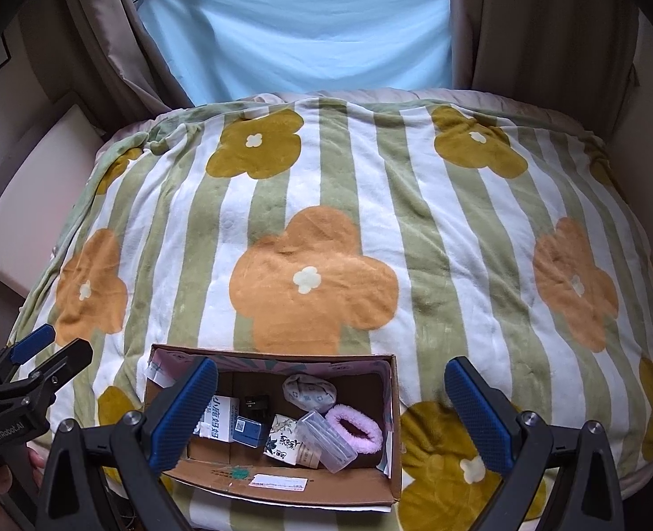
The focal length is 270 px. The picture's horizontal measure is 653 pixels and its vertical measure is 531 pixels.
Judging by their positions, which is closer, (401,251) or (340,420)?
(340,420)

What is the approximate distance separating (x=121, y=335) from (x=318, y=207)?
1.592ft

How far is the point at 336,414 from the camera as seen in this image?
29.1 cm

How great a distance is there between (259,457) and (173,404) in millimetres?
329

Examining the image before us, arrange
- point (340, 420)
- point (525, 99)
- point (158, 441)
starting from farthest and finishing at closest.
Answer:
point (525, 99) → point (340, 420) → point (158, 441)

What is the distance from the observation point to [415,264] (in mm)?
416

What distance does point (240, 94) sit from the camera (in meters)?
0.934

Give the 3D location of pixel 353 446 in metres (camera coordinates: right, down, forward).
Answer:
(0.032, 0.214, 0.271)

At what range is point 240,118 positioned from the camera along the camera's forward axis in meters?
0.680

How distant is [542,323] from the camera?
0.341 metres

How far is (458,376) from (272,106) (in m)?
0.795

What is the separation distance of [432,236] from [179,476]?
519 mm

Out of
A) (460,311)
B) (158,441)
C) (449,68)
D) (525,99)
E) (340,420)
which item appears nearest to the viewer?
(158,441)

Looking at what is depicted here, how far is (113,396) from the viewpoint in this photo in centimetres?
35.8

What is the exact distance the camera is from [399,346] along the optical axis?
356 mm

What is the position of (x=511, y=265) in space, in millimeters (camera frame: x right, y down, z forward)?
(318, -5, 391)

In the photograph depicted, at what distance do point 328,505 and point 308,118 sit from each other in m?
0.775

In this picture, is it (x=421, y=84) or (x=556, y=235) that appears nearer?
(x=556, y=235)

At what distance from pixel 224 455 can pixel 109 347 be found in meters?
0.347

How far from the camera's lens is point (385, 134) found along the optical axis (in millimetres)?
610

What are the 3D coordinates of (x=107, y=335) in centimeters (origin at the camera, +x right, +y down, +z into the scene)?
(-47.4, 14.1, 43.2)

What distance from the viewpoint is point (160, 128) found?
0.684 meters

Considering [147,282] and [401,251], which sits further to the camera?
[147,282]
